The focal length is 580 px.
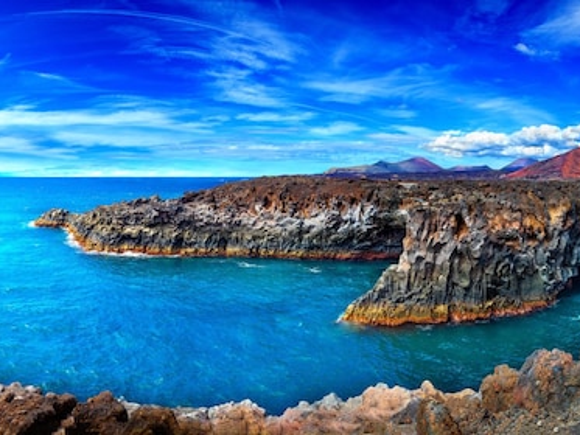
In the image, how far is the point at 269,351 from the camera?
35.9m

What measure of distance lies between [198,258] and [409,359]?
1658 inches

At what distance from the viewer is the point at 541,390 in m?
14.5

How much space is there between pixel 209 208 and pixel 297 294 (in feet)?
98.0

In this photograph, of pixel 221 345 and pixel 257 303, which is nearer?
pixel 221 345

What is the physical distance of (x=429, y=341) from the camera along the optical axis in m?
35.7

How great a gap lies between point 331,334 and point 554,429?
82.7 ft

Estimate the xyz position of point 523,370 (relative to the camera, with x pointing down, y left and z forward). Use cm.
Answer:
(445, -674, 1618)

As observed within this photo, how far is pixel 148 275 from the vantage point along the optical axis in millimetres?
60918

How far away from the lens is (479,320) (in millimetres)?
38892

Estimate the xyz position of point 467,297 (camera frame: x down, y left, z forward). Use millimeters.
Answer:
(5612, -12358, 39454)

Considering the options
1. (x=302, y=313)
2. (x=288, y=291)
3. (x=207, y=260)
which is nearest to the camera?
(x=302, y=313)

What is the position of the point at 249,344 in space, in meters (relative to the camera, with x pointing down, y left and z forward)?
(8.08, 2.51, 37.64)

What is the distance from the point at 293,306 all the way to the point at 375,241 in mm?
26058

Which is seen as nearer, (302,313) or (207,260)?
(302,313)

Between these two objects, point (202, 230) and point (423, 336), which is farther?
point (202, 230)

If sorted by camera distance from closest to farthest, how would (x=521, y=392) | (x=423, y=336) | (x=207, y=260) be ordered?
(x=521, y=392)
(x=423, y=336)
(x=207, y=260)

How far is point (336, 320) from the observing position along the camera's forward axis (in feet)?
134

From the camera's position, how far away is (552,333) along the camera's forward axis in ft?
119

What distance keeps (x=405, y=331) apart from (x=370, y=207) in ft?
109

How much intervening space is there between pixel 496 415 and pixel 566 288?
36658 millimetres

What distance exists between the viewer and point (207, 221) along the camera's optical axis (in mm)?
75108

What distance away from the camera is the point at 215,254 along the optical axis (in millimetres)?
72682
